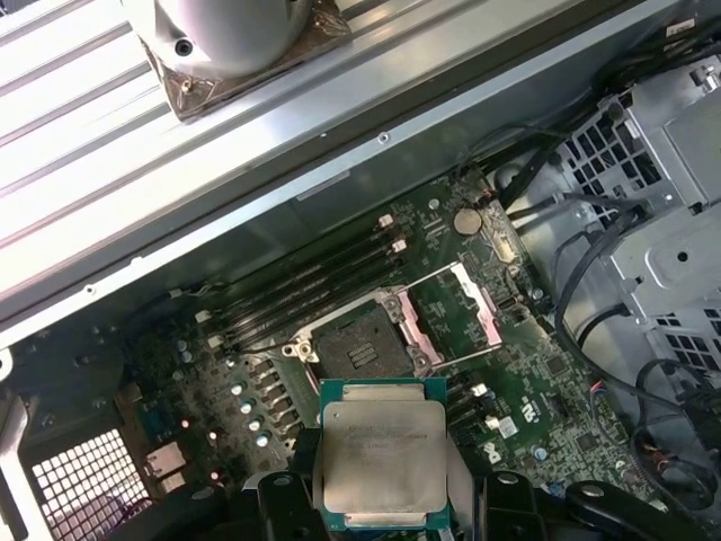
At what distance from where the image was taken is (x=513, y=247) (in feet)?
1.088

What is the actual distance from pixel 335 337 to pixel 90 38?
332 millimetres

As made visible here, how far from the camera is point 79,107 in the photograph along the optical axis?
37.5 centimetres

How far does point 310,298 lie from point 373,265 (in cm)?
5.2

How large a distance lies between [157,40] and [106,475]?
0.300 metres

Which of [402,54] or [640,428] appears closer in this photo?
[640,428]

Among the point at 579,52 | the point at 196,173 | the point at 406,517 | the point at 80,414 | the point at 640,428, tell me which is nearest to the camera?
the point at 406,517

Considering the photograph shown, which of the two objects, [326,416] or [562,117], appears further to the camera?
[562,117]

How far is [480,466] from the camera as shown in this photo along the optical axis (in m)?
0.123

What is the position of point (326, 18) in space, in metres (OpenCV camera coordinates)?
(-0.026, -0.207, 0.358)

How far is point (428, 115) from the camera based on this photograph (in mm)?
187

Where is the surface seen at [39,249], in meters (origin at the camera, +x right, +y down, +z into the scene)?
(-0.262, -0.021, 0.364)

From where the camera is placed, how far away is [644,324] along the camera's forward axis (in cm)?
33.7

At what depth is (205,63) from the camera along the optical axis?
34.2 cm

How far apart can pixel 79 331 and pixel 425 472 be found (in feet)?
0.679

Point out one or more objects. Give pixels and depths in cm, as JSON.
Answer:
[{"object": "cpu cover", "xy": [453, 315], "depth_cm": 32.9}]

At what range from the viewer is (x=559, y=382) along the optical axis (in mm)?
324

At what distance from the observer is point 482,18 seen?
1.205 feet
